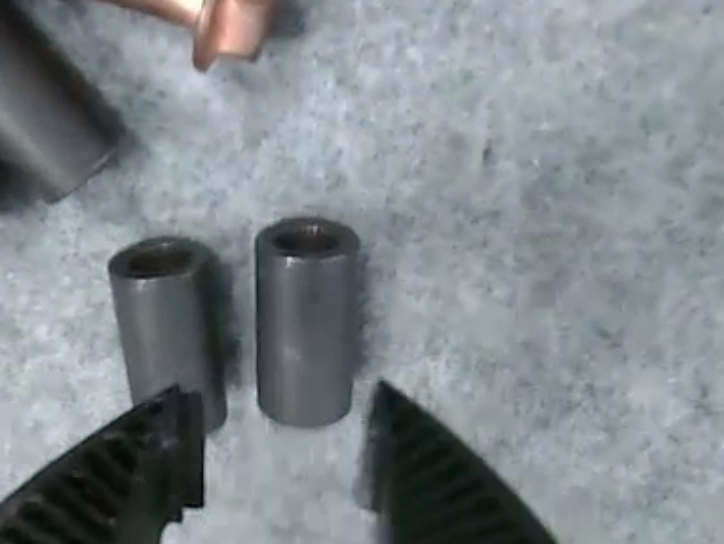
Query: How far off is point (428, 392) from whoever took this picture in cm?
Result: 16.9 cm
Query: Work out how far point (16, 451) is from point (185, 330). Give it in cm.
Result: 5.5 cm
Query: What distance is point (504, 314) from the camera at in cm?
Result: 16.1 cm
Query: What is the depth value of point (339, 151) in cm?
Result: 14.6 cm
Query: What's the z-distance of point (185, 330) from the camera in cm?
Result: 14.5 cm
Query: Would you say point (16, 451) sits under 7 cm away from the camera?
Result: nope
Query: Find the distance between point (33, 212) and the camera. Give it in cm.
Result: 14.7 cm
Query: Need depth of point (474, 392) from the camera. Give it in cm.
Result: 16.9 cm
